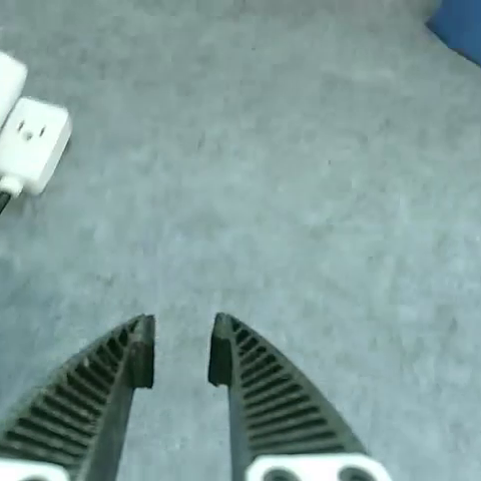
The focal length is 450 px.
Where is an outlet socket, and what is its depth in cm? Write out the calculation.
Position in the image: (32, 143)
Edge pixels: (14, 179), (49, 103)
Apparent size = sqrt((49 - 14)^2 + (179 - 103)^2) = 84 px
Actual size ≈ 4.4 cm
Depth = focal length * actual size / apparent size = 450 * 4.4 / 84 = 23.6 cm
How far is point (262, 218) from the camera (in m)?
0.256
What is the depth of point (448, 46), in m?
0.348
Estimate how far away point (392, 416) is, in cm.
22.7
